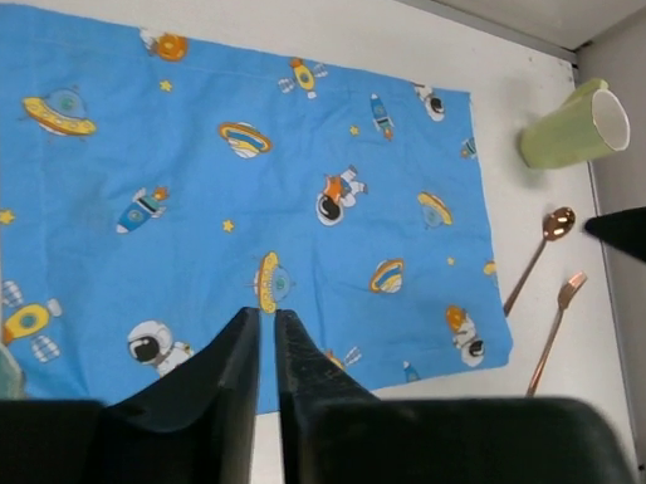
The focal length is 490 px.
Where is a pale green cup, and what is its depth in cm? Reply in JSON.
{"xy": [576, 130], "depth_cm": 61.5}
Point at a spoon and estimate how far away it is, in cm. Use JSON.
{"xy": [558, 223], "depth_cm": 69.2}
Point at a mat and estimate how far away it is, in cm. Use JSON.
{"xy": [243, 195], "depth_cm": 46.8}
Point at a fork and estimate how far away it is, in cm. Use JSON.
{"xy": [557, 327], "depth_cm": 67.4}
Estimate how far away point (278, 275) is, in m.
0.472
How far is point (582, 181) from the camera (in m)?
0.765
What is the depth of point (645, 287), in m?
0.759
